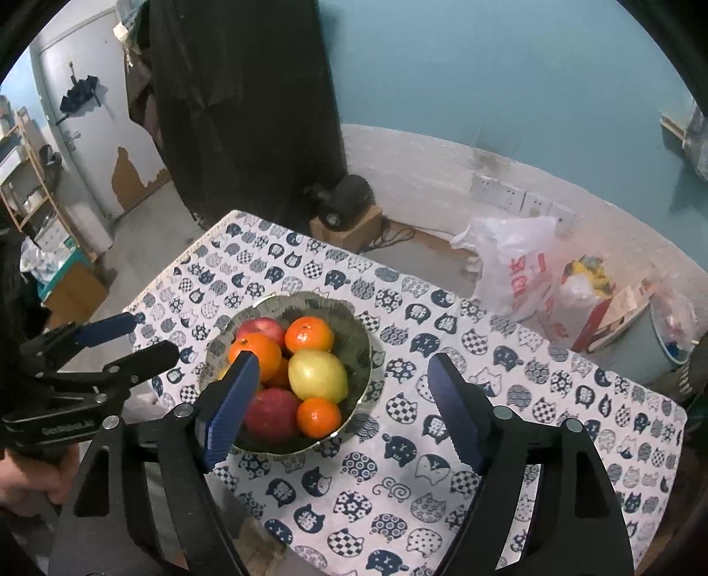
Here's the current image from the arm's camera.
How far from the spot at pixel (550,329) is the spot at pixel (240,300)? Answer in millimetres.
817 mm
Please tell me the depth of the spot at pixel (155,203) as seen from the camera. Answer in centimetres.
183 cm
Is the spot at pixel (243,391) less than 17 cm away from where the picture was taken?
yes
